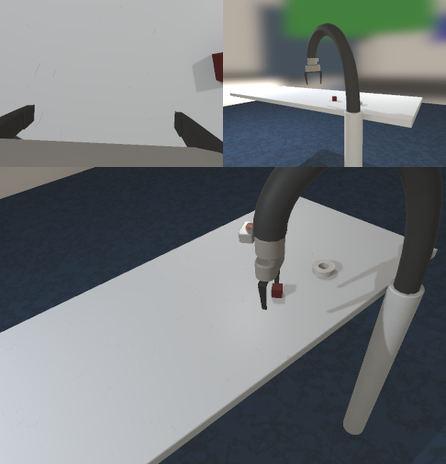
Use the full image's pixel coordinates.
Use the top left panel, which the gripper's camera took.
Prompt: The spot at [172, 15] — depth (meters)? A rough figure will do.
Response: 0.26 meters.

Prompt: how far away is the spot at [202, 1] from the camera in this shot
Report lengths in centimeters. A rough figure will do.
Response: About 26 centimeters.

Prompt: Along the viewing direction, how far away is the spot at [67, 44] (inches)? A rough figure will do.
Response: The depth is 11 inches.

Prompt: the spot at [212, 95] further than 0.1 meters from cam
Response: yep

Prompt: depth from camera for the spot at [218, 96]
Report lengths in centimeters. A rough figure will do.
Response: It's 28 centimeters away.

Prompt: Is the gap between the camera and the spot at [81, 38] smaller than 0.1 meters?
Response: nope

